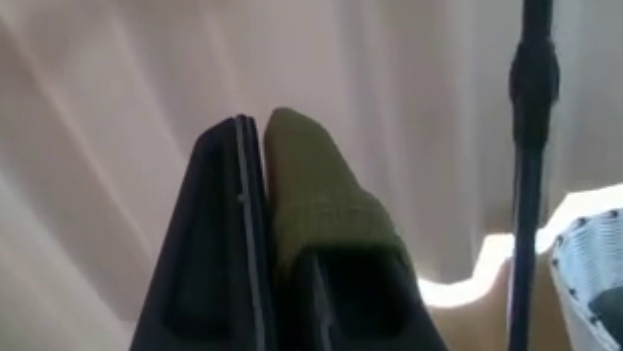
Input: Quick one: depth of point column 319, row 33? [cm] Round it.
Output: about 75 centimeters
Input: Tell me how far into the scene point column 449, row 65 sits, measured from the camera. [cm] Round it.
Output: about 90 centimeters
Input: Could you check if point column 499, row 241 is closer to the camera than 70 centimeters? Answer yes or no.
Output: no
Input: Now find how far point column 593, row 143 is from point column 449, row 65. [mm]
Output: about 403 millimeters
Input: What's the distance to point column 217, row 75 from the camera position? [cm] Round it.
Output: about 73 centimeters
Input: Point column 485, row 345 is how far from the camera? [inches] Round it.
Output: about 47 inches
